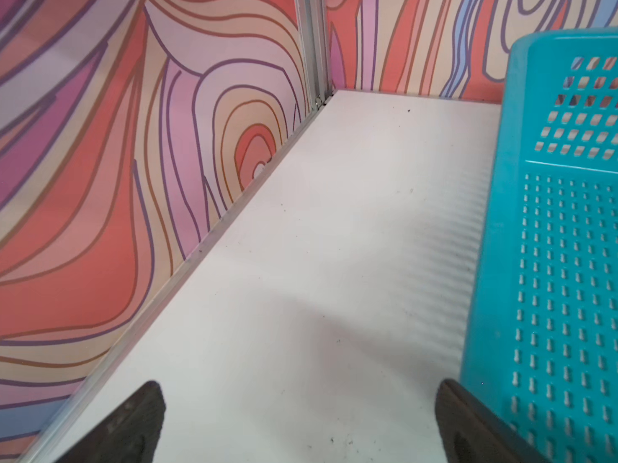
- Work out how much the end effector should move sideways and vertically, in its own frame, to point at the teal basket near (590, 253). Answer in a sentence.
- In gripper coordinates, pointing the fingers straight at the teal basket near (590, 253) calls for a shift of 238 millimeters to the right and 23 millimeters down.
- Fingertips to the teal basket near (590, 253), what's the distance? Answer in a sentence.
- From the end effector fingertips to the teal basket near (590, 253) it is 274 millimeters.
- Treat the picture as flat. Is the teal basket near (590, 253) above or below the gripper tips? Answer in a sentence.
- The teal basket near (590, 253) appears above the gripper tips in the picture.
